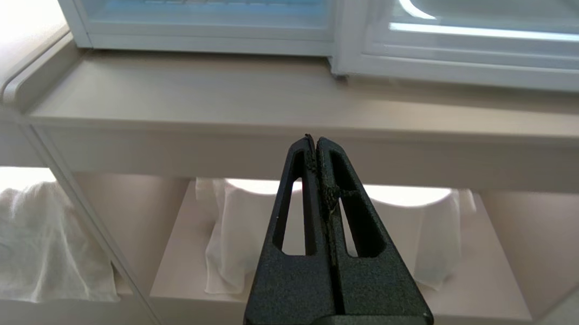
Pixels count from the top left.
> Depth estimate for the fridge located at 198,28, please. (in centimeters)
46.3 centimeters
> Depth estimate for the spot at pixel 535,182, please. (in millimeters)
435 millimeters
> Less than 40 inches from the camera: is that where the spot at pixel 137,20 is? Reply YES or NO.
YES
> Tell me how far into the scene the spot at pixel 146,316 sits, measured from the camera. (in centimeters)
83.3 centimeters
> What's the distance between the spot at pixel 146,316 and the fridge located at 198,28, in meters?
0.693 meters
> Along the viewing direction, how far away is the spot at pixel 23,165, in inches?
19.1 inches
